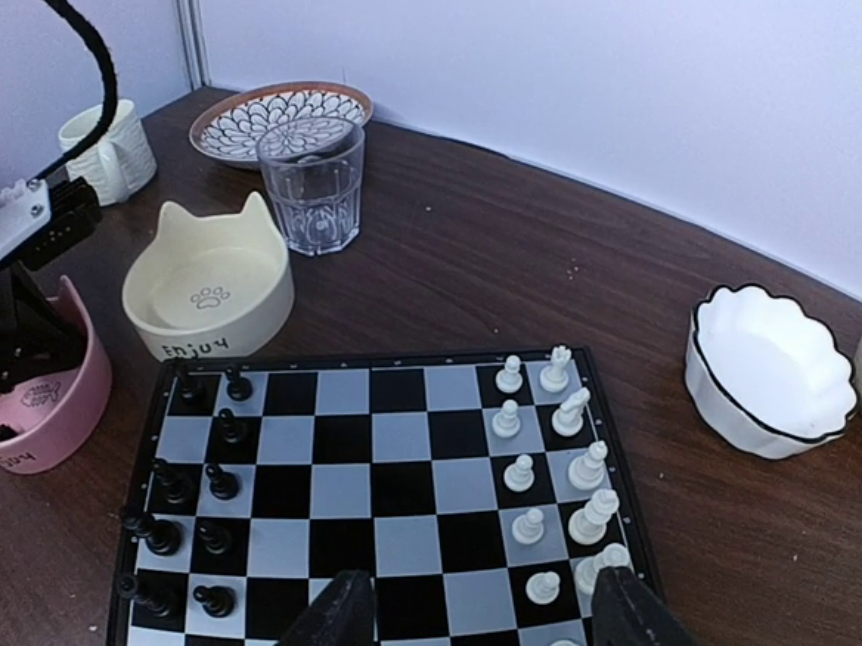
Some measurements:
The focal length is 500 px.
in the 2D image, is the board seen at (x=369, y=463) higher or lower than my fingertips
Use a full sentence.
The board seen at (x=369, y=463) is higher in the 2D image.
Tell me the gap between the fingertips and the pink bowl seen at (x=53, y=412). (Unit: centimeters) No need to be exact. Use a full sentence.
The gap between the jaw tips and the pink bowl seen at (x=53, y=412) is about 28 centimeters.
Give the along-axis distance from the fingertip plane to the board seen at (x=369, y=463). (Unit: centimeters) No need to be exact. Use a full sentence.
Looking down the gripper's axis, the fingertips are behind the board seen at (x=369, y=463) by 14 centimeters.
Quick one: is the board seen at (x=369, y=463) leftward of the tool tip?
Yes.
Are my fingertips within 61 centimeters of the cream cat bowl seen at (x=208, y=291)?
Yes.
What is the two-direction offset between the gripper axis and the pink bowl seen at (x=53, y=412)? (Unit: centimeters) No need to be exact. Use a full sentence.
In the gripper's frame, pointing the fingers straight at the pink bowl seen at (x=53, y=412) calls for a shift of 25 centimeters to the left and 5 centimeters down.
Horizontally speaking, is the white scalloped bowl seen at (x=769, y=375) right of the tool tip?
Yes.
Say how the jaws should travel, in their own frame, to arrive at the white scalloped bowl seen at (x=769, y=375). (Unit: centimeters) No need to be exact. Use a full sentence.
The fingertips will meet the white scalloped bowl seen at (x=769, y=375) after a gripper-frame move of 22 centimeters to the right, 8 centimeters down and 23 centimeters forward.
